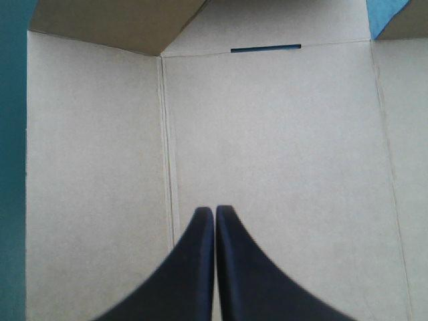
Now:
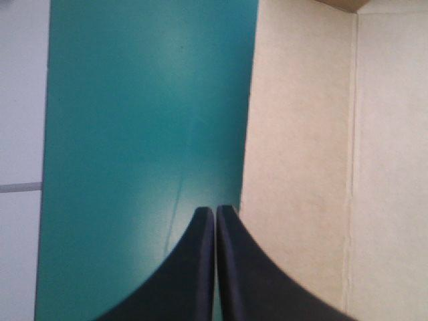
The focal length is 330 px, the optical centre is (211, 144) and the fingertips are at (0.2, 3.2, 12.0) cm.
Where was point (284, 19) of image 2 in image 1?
[67, 62]
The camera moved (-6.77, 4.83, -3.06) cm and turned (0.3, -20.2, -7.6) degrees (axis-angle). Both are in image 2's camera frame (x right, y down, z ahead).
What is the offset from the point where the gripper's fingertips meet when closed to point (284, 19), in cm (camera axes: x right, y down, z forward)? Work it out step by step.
Match in image 1: (67, 62)
Lens distortion: small
Without the rotation = (67, 62) rotated by (-0.3, 20.2, 7.6) degrees = (202, 61)
Disparity in x = 202 − 284 = -82 px
Pixels from centre = 202 − 211 = -9 px
Depth = (focal length × move right − pixels from centre × move ahead) / disparity = (330 × (-6.77) − (-9) × (-3.06)) / (-82) = (-2234.1 − 27.54) / (-82) = -2261.64 / (-82) = 27.6 cm
Right of the camera = (x − centre x) × depth / focal length = (284 − 211) × 27.6 / 330 = 6.1 cm
Down from the camera = (y − centre y) × depth / focal length = (19 − 144) × 27.6 / 330 = -10.5 cm
From the fingertips = (right, down, depth) − fingertips = (6.1, -10.5, 27.6) − (0.2, 3.2, 12.0) = (5.9, -13.7, 15.6) cm
Between the fingers? no
